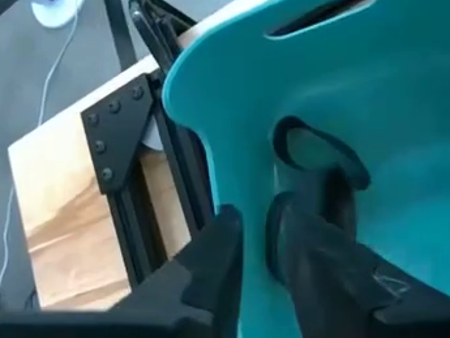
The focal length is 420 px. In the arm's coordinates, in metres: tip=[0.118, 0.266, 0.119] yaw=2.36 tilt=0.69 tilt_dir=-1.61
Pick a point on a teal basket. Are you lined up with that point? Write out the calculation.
Teal basket: pixel (440, 75)
Spot straight below the gripper: (363, 214)
Gap right in the image: about 0.040 m
Gap up in the image: about 0.065 m
Image right, in the arm's axes = (cos(yaw), sin(yaw)) = (cos(2.36), sin(2.36)) = (-0.710, 0.704)
Image up, in the arm's axes = (-sin(yaw), cos(yaw)) = (-0.704, -0.710)
Move = gap right * image right + gap up * image up = 0.040 * (-0.710, 0.704) + 0.065 * (-0.704, -0.710) = (-0.074, -0.018) m
Target = tip + move = (0.118, 0.266) + (-0.074, -0.018) = (0.044, 0.248) m
Distance to move = sqrt((-0.074)^2 + (-0.018)^2) = 0.076 m
Lined up (within 0.02 m)? 0.076 >= 0.02, so no
